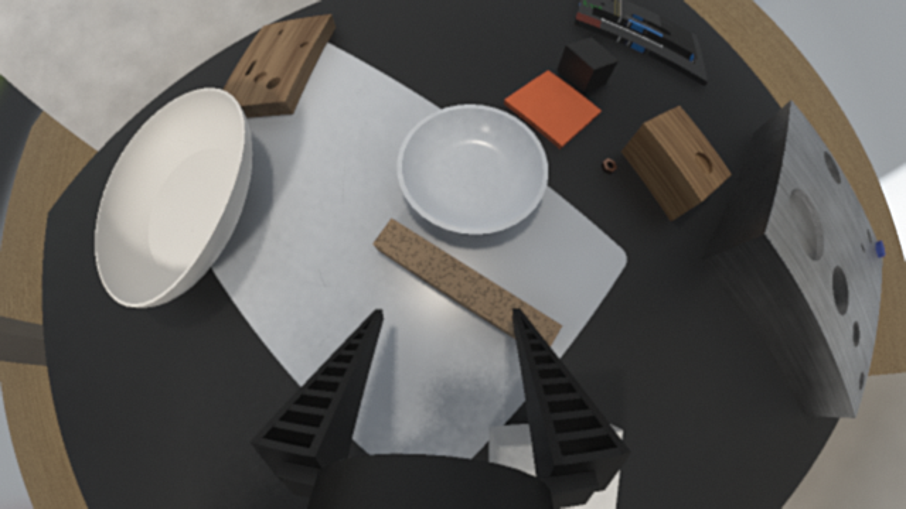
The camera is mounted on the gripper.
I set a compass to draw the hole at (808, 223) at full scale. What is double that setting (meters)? 0.055
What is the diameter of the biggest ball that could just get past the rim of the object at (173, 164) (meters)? 0.166
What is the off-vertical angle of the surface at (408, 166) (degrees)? 38
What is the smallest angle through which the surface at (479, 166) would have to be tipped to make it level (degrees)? 0
